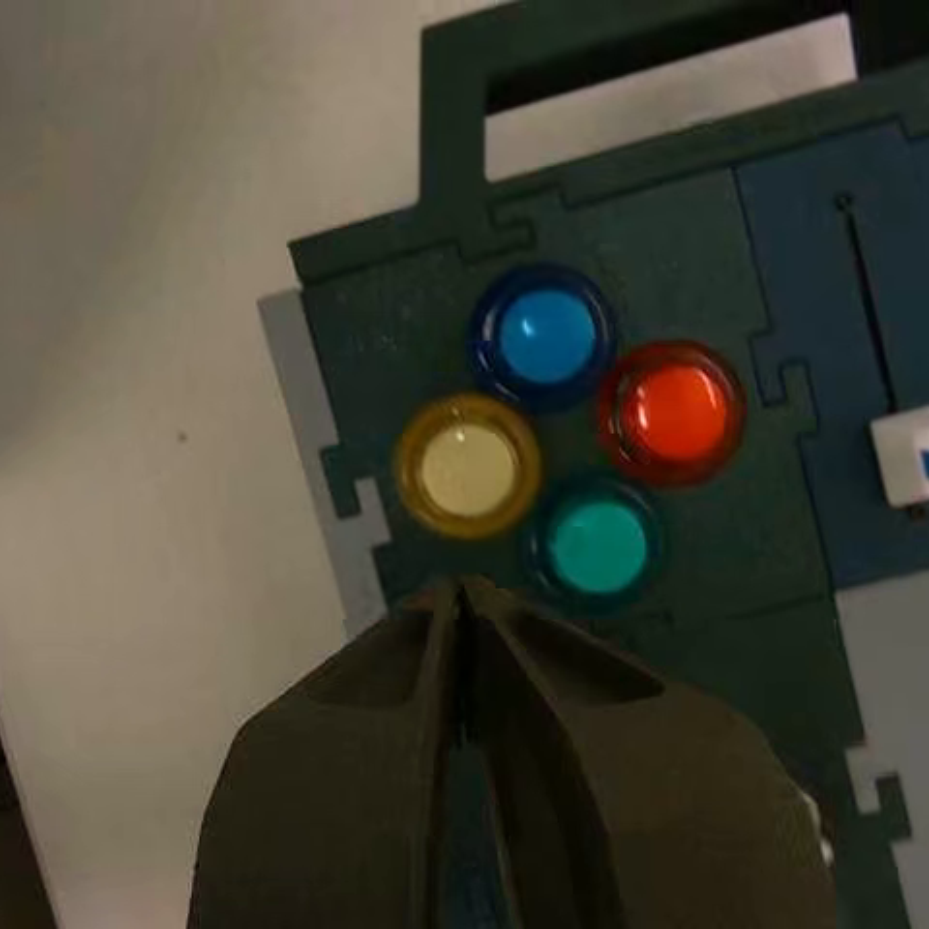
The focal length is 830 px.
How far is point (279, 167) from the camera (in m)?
0.268
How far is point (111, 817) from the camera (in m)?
0.295
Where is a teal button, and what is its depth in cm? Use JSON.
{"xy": [597, 537], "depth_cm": 18.0}
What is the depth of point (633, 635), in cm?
19.0
